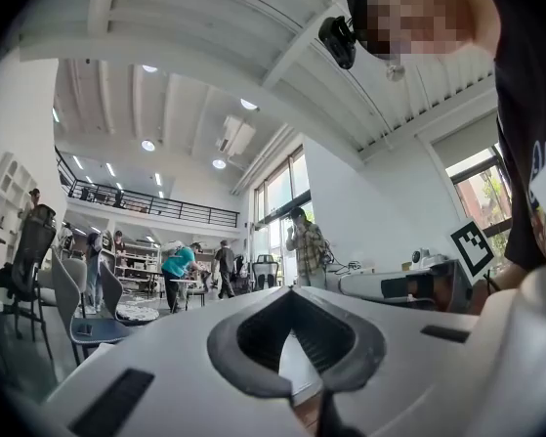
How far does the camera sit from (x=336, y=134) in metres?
1.718

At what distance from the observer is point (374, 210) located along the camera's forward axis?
6.262ft

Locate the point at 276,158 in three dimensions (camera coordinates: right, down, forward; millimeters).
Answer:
(111, -2015, 4750)

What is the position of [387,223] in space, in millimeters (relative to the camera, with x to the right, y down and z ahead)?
(1604, 79, 1726)

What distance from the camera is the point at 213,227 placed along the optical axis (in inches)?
237.72

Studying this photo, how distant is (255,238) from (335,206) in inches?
115.16

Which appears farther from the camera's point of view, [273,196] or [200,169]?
[200,169]

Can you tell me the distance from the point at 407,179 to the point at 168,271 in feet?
13.354

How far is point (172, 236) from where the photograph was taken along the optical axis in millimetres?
5707

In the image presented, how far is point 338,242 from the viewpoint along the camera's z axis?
7.827 feet

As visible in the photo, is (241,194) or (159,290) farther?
(241,194)

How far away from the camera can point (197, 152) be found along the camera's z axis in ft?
19.240

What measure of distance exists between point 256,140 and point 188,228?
4.310 meters

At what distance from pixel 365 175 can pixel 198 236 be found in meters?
6.375

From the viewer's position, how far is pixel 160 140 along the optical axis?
198.49 inches

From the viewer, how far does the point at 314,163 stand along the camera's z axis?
316.5 centimetres

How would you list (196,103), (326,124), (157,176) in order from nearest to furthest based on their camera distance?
(326,124), (196,103), (157,176)

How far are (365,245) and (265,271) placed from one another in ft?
5.949

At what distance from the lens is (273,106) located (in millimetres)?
1257

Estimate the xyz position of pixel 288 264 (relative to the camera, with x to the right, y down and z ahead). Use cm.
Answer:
(40.4, 122.9, 381.5)

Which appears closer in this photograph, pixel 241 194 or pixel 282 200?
pixel 282 200

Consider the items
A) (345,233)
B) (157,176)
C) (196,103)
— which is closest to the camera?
(345,233)

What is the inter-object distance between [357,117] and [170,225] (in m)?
6.433
